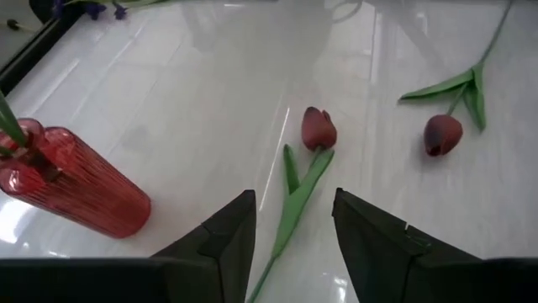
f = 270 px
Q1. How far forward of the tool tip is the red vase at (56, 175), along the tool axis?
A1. 6.4 cm

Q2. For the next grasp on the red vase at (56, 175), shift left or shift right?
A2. left

